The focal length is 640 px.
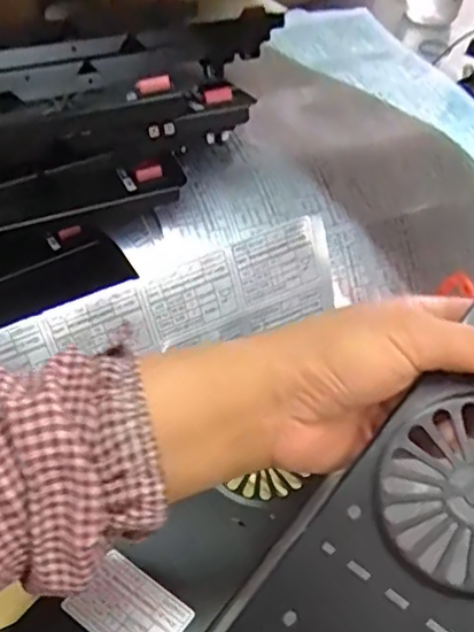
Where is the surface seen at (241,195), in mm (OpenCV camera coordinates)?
(2, -90, 554)

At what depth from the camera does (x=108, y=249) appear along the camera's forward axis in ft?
1.793

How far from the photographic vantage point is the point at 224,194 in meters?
0.551

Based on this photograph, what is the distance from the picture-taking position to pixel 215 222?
0.539 meters

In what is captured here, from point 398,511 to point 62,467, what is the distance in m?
0.140

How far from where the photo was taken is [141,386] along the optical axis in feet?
0.828

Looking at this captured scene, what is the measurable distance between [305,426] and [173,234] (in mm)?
300

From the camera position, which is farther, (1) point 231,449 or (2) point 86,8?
(2) point 86,8

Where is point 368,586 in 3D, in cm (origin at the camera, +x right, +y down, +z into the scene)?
(5.6, 11.4, 25.5)

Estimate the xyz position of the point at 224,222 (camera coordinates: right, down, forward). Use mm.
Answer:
(-12, -68, 542)

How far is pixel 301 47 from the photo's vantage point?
0.703m

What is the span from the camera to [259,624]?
0.254 m

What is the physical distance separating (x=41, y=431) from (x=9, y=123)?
0.290 m

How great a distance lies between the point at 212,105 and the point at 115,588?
33.8 cm

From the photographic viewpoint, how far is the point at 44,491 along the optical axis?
0.763 feet

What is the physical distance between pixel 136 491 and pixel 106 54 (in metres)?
0.390

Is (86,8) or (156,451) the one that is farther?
(86,8)

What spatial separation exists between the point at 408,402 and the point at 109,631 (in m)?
0.226

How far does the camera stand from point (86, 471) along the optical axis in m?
0.233

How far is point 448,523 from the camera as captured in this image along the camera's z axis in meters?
0.261
